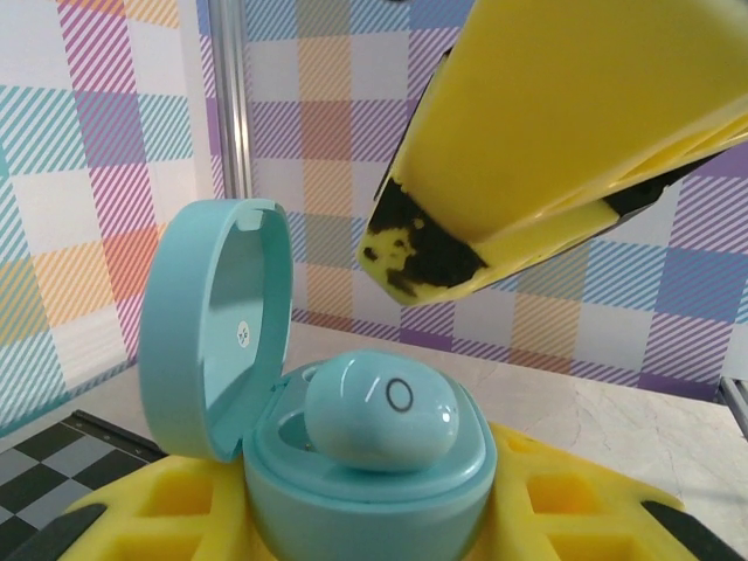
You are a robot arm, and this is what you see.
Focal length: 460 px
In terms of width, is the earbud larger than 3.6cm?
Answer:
no
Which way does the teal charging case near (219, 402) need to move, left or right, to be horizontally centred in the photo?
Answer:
right
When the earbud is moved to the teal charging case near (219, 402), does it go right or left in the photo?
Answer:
left
